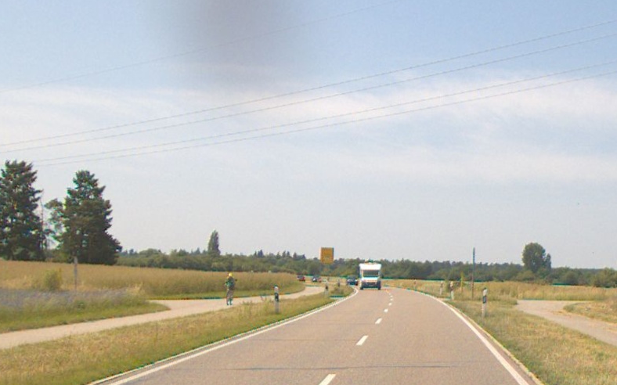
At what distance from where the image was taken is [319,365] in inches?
816

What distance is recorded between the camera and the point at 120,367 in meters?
19.7

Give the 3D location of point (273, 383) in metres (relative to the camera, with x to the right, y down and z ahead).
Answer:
(-0.48, 2.50, 17.42)

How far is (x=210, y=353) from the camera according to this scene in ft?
79.0

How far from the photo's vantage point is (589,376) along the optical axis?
17.4 meters

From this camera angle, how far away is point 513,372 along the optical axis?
19204mm

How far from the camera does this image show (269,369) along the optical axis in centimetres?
1986

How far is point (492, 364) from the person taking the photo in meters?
20.6

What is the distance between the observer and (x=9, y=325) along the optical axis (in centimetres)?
3531

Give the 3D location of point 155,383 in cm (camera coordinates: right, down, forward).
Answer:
(-209, 252, 1768)

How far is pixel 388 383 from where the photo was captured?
17148mm

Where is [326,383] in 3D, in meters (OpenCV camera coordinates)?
(0.25, 2.50, 17.31)
